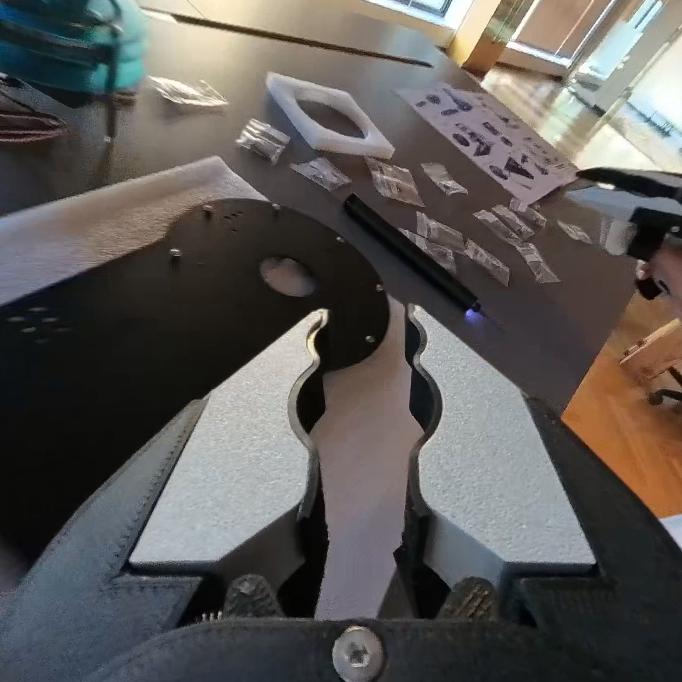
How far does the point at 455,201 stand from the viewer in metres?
0.534

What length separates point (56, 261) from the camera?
251mm

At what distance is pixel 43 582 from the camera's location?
6.4 cm

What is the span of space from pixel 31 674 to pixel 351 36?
93.2 cm

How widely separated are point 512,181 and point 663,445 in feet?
8.000

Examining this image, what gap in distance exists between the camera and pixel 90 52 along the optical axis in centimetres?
27.4

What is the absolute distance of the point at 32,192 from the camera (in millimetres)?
279

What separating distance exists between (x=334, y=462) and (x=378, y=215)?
0.254 metres

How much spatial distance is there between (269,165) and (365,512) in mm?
319

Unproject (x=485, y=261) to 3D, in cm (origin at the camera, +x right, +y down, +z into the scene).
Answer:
(16.1, -8.6, 46.5)

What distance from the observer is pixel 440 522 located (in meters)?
0.067

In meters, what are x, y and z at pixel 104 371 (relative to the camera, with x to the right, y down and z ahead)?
(-0.109, 0.015, 0.214)

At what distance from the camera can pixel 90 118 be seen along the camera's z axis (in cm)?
34.5

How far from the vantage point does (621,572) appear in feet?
0.191

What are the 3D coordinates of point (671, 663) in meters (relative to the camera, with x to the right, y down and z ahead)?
(0.040, 0.039, 0.048)

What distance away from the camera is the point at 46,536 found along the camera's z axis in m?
0.167

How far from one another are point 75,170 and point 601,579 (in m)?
0.355
